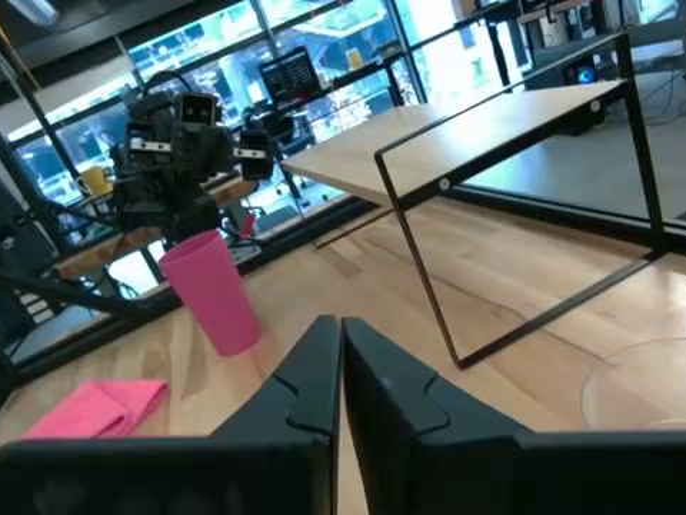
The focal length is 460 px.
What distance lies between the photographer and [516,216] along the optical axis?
57.4 centimetres

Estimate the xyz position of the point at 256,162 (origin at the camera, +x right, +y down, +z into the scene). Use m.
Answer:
(-0.116, -0.126, 0.613)

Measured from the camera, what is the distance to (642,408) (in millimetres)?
285

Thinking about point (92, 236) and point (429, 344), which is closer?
point (429, 344)

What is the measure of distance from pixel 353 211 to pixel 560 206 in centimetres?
35.9

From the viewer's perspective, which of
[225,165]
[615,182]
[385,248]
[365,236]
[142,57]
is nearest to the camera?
[225,165]

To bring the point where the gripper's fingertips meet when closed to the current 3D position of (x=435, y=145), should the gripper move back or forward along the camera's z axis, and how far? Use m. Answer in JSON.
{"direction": "forward", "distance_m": 0.289}

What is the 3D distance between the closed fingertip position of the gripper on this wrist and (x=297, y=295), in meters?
0.51

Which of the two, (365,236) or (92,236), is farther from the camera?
(92,236)

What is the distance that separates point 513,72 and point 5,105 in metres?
4.37

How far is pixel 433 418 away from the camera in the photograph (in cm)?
6.4

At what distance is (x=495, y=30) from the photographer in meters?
3.91

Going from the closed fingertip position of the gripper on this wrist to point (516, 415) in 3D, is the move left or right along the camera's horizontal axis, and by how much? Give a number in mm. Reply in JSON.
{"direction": "right", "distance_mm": 111}

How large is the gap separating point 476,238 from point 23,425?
2.014 ft

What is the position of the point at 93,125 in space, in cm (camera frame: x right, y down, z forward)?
(-232.4, -123.3, 414.4)

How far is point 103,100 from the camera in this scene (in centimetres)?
412.1

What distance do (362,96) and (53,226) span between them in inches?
125.98

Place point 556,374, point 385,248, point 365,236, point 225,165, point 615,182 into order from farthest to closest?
point 615,182 > point 365,236 > point 385,248 > point 225,165 > point 556,374

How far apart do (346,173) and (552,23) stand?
12.619ft

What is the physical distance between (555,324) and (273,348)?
279 millimetres

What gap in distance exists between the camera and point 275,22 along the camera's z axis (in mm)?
4163

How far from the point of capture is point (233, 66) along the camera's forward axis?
4308mm

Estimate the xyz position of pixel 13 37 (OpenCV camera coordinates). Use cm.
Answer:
(-274.2, -183.1, 362.7)

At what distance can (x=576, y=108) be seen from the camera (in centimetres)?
34.4

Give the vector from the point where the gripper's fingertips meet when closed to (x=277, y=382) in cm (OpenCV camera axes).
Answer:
(-1.2, 0.1, -3.8)

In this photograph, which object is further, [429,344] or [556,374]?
[429,344]

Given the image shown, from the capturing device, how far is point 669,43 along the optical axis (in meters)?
3.11
